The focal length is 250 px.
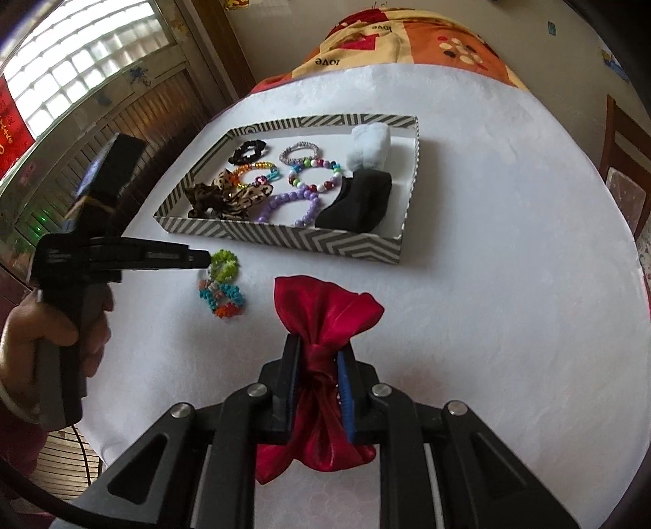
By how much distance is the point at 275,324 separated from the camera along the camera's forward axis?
20.5 cm

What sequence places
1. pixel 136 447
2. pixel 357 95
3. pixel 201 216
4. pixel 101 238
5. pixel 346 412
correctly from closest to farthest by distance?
pixel 136 447
pixel 346 412
pixel 101 238
pixel 201 216
pixel 357 95

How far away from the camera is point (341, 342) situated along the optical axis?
0.352ft

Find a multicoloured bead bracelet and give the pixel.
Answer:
(221, 285)

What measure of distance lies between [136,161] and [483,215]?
308 mm

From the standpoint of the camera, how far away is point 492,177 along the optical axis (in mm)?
228

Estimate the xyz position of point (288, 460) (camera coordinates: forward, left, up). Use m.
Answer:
(0.089, 0.011, -0.082)

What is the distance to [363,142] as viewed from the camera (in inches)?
9.97

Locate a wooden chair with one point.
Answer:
[622,162]

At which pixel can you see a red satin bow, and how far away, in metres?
(325, 309), 0.121 metres

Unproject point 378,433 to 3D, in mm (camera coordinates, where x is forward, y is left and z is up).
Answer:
(62, -19, -47)

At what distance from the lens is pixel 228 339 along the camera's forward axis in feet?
0.69

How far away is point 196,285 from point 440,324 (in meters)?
0.24

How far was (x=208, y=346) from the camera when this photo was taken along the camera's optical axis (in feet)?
0.69

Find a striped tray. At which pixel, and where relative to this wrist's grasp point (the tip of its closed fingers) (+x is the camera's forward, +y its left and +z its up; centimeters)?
(284,238), offset (9.7, 2.8, 7.2)

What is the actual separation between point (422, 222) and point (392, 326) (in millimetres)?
108

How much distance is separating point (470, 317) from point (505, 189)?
0.577 ft

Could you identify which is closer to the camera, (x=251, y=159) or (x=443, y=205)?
(x=443, y=205)

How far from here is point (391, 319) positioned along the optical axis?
7.20 inches

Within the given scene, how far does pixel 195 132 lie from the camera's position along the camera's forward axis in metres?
0.60

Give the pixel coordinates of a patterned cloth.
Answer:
(407, 36)

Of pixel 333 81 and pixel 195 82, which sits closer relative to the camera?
pixel 333 81
